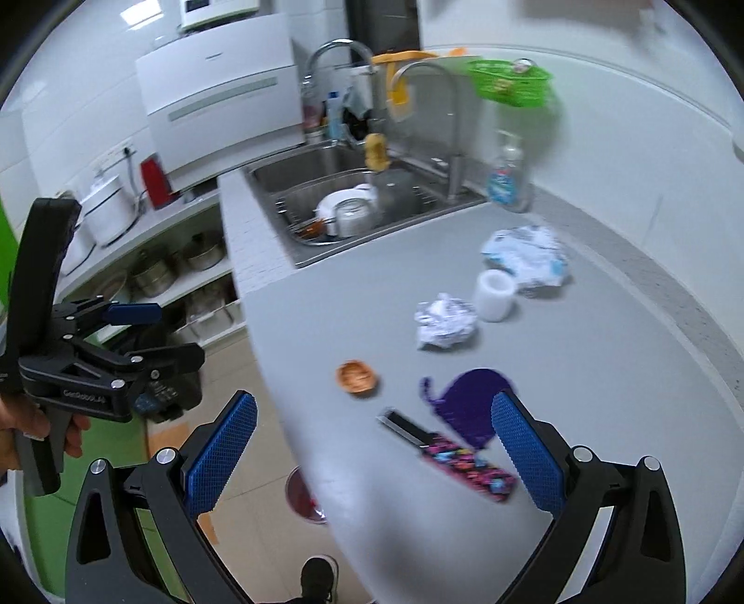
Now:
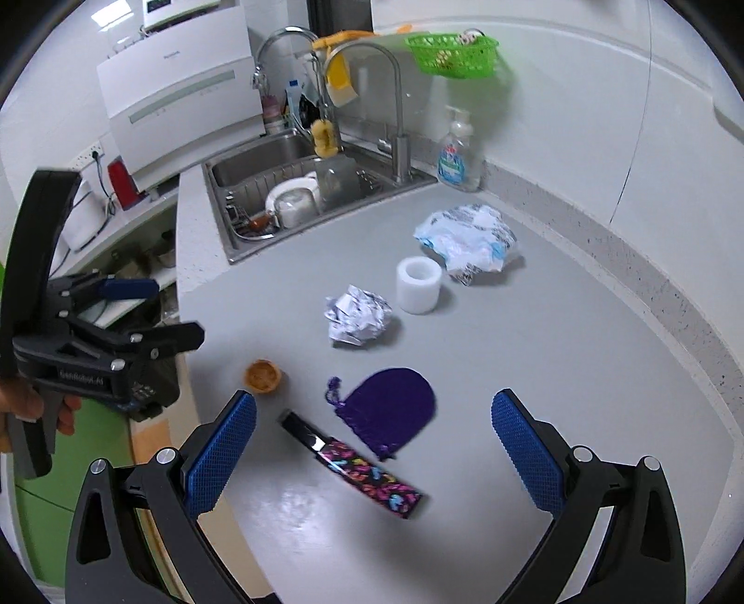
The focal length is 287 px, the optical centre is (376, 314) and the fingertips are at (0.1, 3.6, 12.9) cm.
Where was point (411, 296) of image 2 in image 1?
[489, 305]
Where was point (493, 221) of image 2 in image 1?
[549, 241]
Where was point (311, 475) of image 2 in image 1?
[412, 466]
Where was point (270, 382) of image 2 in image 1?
[363, 382]
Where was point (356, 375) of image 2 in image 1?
[446, 375]
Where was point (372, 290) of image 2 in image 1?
[459, 297]
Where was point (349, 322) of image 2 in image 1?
[443, 326]
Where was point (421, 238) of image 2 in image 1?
[489, 253]
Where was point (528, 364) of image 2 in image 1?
[583, 367]
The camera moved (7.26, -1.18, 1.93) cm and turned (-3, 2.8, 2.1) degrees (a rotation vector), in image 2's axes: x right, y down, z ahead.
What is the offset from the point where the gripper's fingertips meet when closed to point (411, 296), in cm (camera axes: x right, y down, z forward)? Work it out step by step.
Same point in image 1: (489, 305)
Lens distortion: too large to triangulate
Depth by eye ≈ 26.7 cm
Right of the camera = (x − centre x) × depth ÷ focal length = (411 − 376) × 26.7 ÷ 287 = 3.3 cm
Down from the camera = (y − centre y) × depth ÷ focal length = (296 − 314) × 26.7 ÷ 287 = -1.7 cm
Offset = (right, down, depth) − fingertips = (3.3, -1.7, 26.7) − (0.1, 3.6, 12.9) = (3.2, -5.3, 13.8) cm
Would the fingertips close on that exact spot? no
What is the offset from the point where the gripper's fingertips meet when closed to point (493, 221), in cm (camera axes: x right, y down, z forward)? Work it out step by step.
Same point in image 1: (549, 241)
Lens distortion: too large to triangulate
Depth by eye ≈ 30.3 cm
Right of the camera ≈ 13.7 cm
Down from the camera ≈ -10.9 cm
Offset = (right, down, depth) − fingertips = (13.7, -10.9, 30.3) − (0.1, 3.6, 12.9) = (13.6, -14.5, 17.4) cm
Would the fingertips close on that exact spot? no
